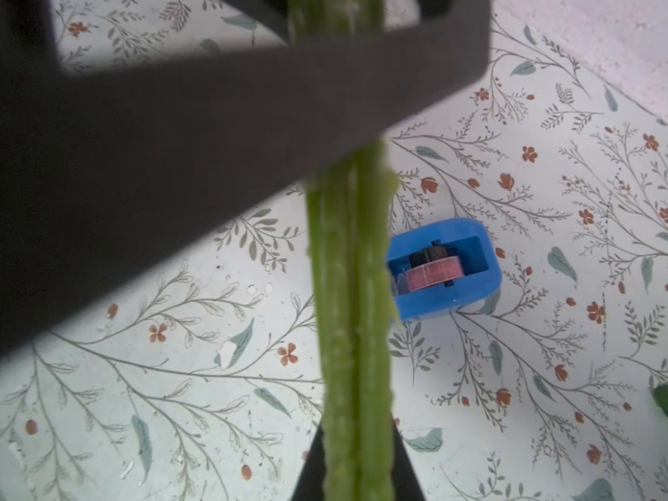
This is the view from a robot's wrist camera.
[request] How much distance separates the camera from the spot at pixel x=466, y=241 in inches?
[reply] 8.4 inches
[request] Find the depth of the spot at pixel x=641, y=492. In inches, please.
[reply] 8.8 inches
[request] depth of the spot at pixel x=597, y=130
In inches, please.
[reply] 11.9 inches
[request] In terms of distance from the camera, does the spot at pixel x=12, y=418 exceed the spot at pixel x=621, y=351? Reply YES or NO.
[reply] NO
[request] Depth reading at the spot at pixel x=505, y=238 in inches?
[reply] 10.4 inches
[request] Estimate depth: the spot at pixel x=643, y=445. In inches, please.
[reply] 9.1 inches
